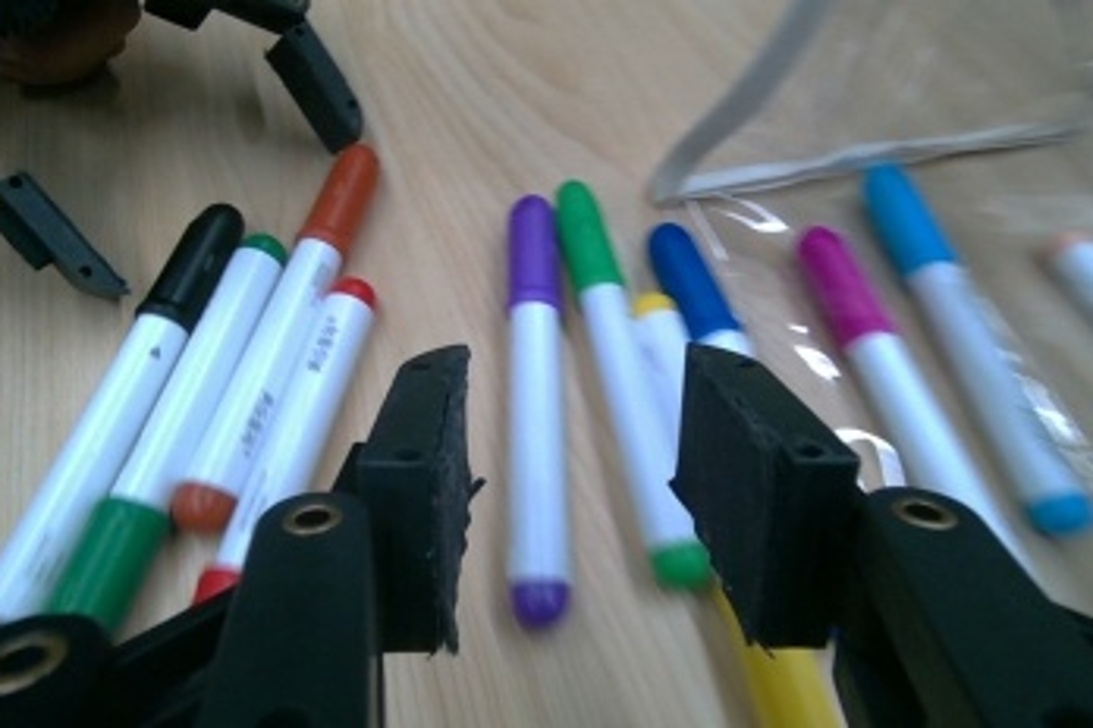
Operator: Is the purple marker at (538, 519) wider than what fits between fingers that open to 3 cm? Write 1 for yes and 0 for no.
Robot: 0
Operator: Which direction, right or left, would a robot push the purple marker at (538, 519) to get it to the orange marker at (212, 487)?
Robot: left
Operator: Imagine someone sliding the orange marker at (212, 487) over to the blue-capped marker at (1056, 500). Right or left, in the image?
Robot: right
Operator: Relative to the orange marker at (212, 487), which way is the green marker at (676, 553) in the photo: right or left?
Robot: right
